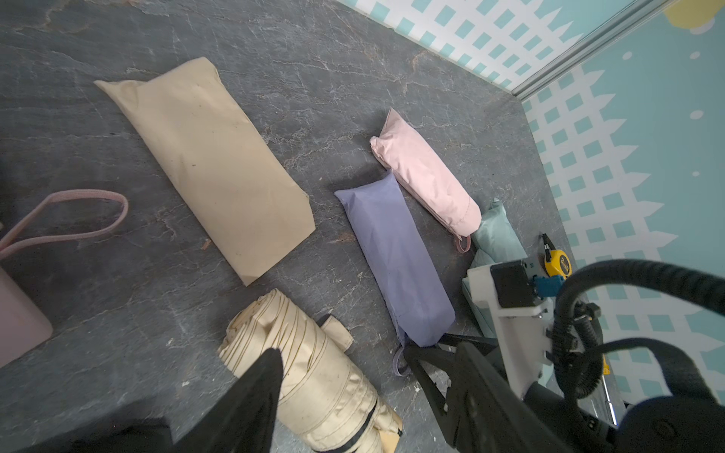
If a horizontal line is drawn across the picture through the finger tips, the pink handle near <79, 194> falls above it.
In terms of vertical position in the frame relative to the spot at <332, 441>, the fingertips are further up.
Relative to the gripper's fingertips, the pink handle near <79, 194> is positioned 17.7 centimeters to the left, 3.1 centimeters up and 8.4 centimeters forward.
